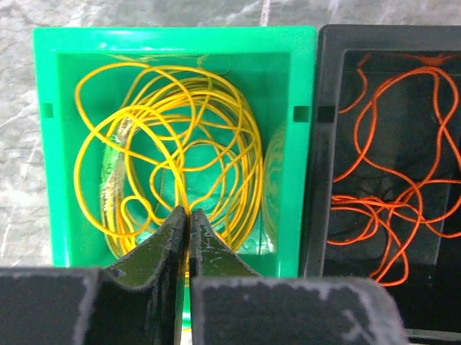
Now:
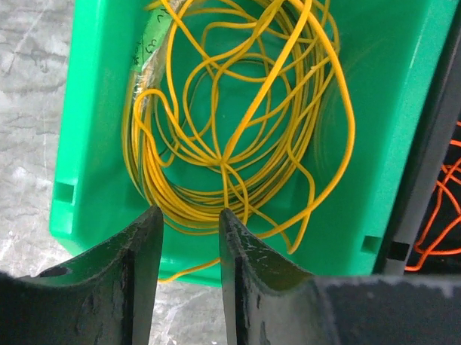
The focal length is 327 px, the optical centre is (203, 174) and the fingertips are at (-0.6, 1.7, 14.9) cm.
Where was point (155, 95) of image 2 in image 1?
[122, 197]
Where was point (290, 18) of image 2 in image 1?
[223, 110]
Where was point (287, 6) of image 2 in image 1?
[214, 101]
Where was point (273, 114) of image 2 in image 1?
[229, 177]
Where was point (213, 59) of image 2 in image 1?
[164, 162]
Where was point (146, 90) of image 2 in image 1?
[112, 200]
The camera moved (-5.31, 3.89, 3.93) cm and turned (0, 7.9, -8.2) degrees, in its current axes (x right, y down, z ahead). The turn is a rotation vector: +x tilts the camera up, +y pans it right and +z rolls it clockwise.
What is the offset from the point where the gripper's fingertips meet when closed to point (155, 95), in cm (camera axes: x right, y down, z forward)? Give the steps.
Same point in image 1: (122, 197)
Lens distortion: small
With the camera's turn undone = (122, 197) rotated by (0, -7.9, 8.2) degrees = (70, 182)
Disparity in y = 182 − 95 = 87 px
Pixels from centre = 182 − 174 = 8 px
Depth = (focal length × move down − pixels from centre × move ahead) ÷ disparity = (327 × 3.89 − 8 × 3.93) ÷ 87 = (1272.03 − 31.44) ÷ 87 = 1240.59 ÷ 87 = 14.3 cm
Right of the camera = (x − centre x) × depth ÷ focal length = (155 − 203) × 14.3 ÷ 327 = -2.1 cm
Down from the camera = (y − centre y) × depth ÷ focal length = (95 − 174) × 14.3 ÷ 327 = -3.5 cm
Offset = (right, down, depth) − fingertips = (-2.1, -3.5, 14.3) − (-0.6, 1.7, 14.9) = (-1.5, -5.2, -0.6) cm
Between the fingers? no
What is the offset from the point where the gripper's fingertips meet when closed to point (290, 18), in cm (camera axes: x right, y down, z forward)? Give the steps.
Same point in image 1: (223, 110)
Lens distortion: small
With the camera's turn undone = (223, 110) rotated by (0, -7.9, 8.2) degrees = (187, 110)
Disparity in x = 187 − 290 = -103 px
Pixels from centre = 187 − 203 = -16 px
Depth = (focal length × move right − pixels from centre × move ahead) ÷ disparity = (327 × (-5.31) − (-16) × 3.93) ÷ (-103) = (-1736.37 − (-62.88)) ÷ (-103) = -1673.49 ÷ (-103) = 16.2 cm
Right of the camera = (x − centre x) × depth ÷ focal length = (290 − 203) × 16.2 ÷ 327 = 4.3 cm
Down from the camera = (y − centre y) × depth ÷ focal length = (18 − 174) × 16.2 ÷ 327 = -7.7 cm
Offset = (right, down, depth) − fingertips = (4.3, -7.7, 16.2) − (-0.6, 1.7, 14.9) = (4.9, -9.4, 1.3) cm
Between the fingers? no
